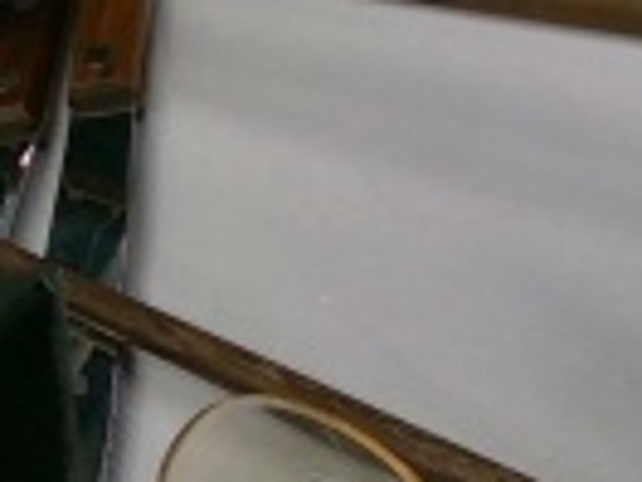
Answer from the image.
Taking 0.068 metres as the threshold, is the spot at column 372, row 309 beyond it from the camera? Return a boolean.
True
In the actual world, the spot at column 260, row 104 is how far from the spot at column 279, row 124? Reply in plain English.
Straight-line distance, the spot at column 260, row 104 to the spot at column 279, row 124: 0.007 metres.
dist the spot at column 289, row 133 to the spot at column 138, row 304? Reply in plain English.
A string stretched from the spot at column 289, row 133 to the spot at column 138, row 304 would measure 0.045 metres.
please estimate depth for the spot at column 279, row 124
Reply in plain English.
From where the picture was taken, the spot at column 279, row 124 is about 0.200 metres away.
I'm trying to tell which is farther from the camera, the spot at column 138, row 304 or the spot at column 260, row 104. Reply in plain English.
In terms of distance to the camera, between the spot at column 138, row 304 and the spot at column 260, row 104 the larger belongs to the spot at column 260, row 104.
What's the depth to the spot at column 445, row 133? Reply in plain English.
The estimated depth of the spot at column 445, row 133 from the camera is 0.188 metres.
How far are the spot at column 445, row 133 and the spot at column 634, row 133 from each other? Reply in plain English.
As the crow flies, the spot at column 445, row 133 to the spot at column 634, row 133 is 0.033 metres.
